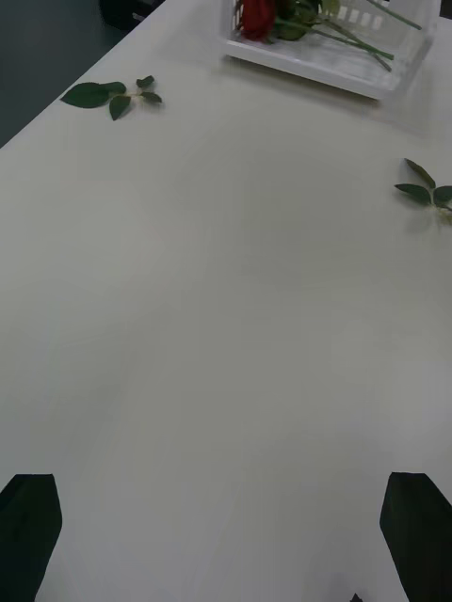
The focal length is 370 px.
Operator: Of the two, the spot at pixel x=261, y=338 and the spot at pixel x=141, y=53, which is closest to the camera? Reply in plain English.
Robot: The spot at pixel x=261, y=338.
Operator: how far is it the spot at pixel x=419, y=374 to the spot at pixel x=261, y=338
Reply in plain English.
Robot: Approximately 18.4 cm.
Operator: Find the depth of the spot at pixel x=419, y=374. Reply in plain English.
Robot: Its depth is about 41.5 cm.
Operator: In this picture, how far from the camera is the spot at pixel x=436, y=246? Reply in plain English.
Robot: I'd estimate 51.1 cm.
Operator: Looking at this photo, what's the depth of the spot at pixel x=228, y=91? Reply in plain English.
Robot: About 64.1 cm.
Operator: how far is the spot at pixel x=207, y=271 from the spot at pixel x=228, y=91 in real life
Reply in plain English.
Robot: ~38.1 cm
